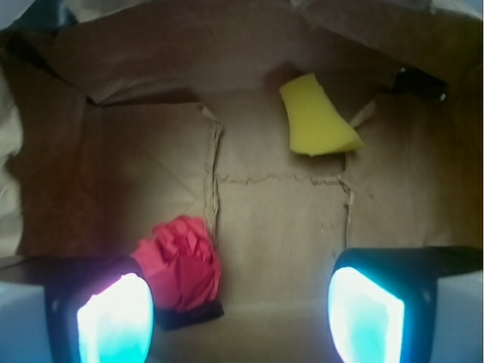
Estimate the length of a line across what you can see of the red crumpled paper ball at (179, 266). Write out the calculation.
Actual span ≈ 5.6 cm
Edge pixels: (161, 223), (196, 307)
Span in pixels = sqrt((196 - 161)^2 + (307 - 223)^2) = 91 px
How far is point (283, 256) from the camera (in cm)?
18.9
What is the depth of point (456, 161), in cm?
16.0
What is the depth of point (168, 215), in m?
0.192
